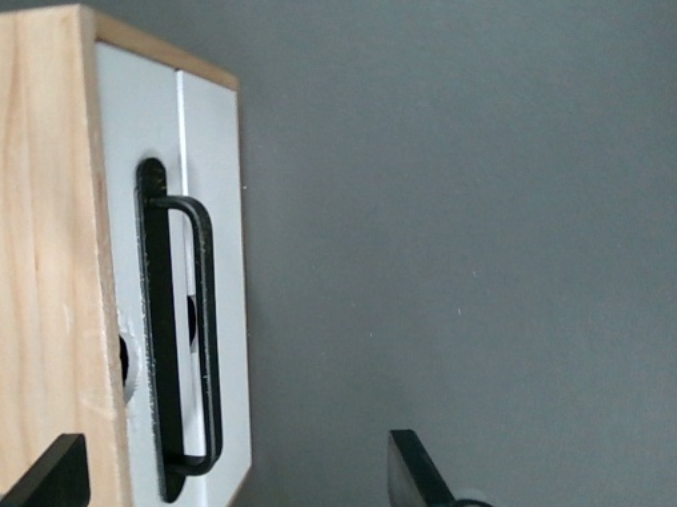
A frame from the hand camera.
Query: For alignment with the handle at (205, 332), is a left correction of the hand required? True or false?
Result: True
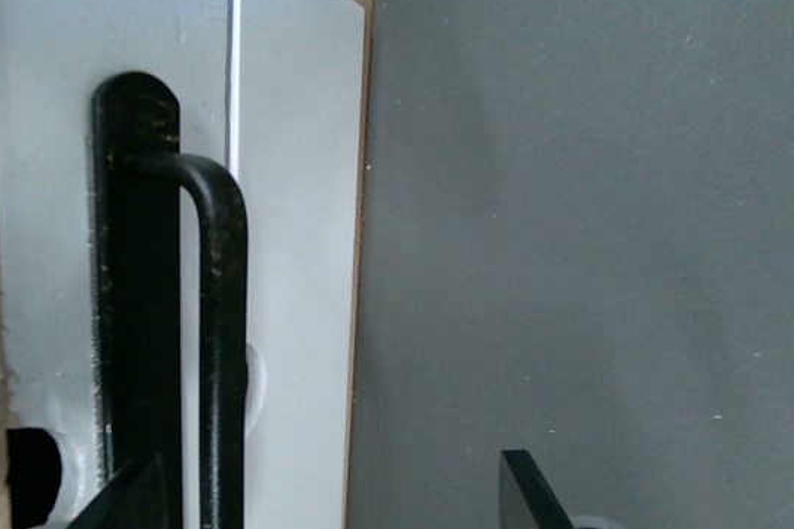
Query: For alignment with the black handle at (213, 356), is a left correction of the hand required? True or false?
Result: True
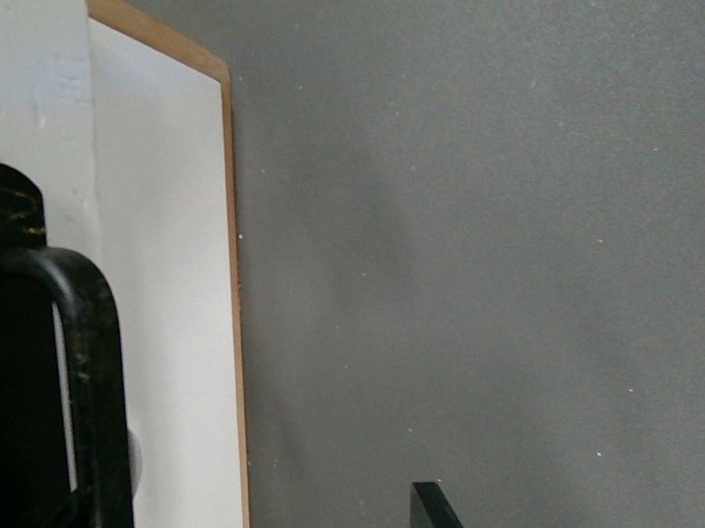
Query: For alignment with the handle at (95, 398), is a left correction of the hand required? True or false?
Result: True
